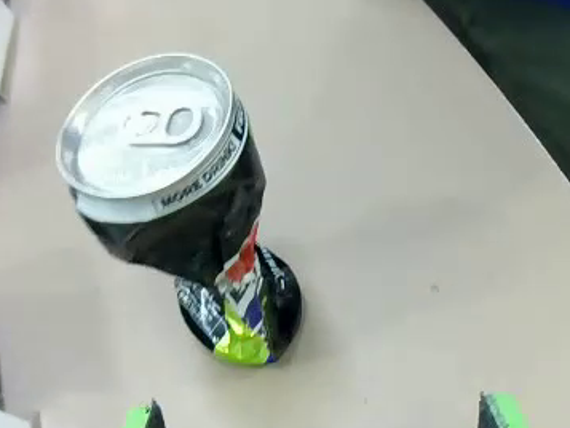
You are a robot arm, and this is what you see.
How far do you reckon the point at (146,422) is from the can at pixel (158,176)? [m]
Looks like 0.063 m.
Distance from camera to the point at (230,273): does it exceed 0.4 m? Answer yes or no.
no
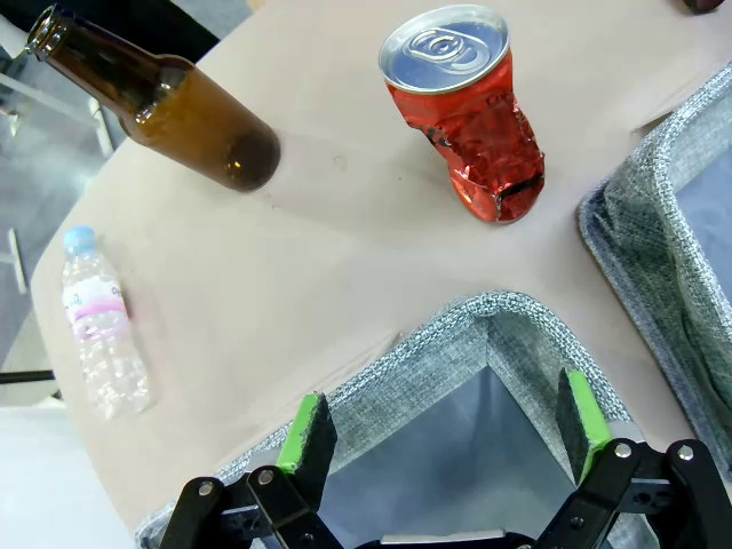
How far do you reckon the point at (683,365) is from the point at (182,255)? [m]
Looks like 0.356 m.
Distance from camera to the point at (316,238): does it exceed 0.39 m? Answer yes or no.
no
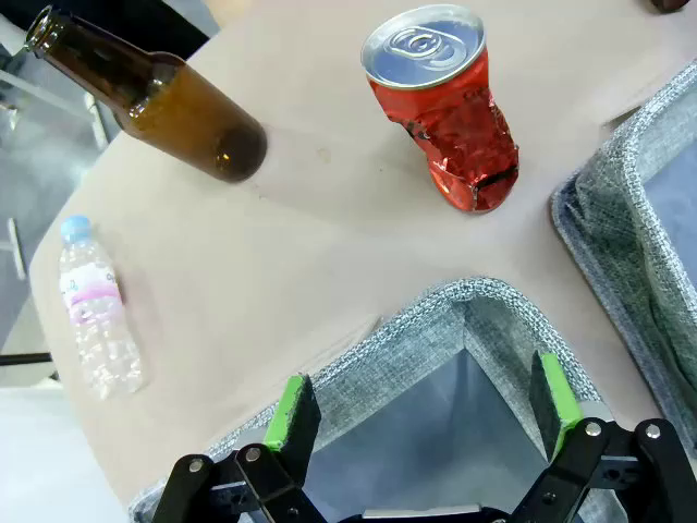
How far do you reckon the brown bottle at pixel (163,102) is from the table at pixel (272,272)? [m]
Looks like 0.137 m.
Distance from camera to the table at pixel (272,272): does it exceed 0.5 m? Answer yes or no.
no
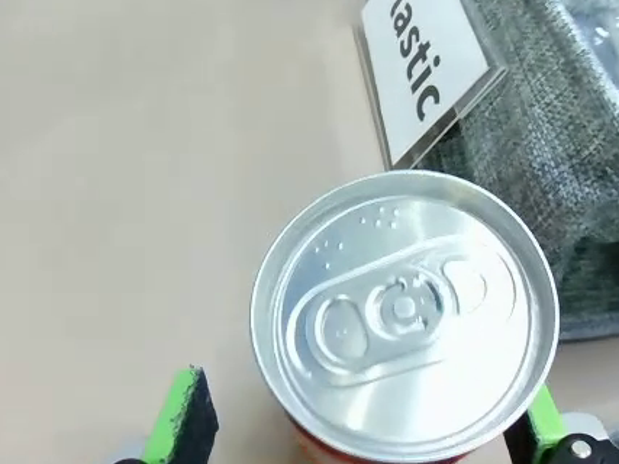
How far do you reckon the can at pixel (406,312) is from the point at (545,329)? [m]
Looks like 0.024 m.
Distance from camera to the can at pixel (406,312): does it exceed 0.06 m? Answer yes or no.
yes
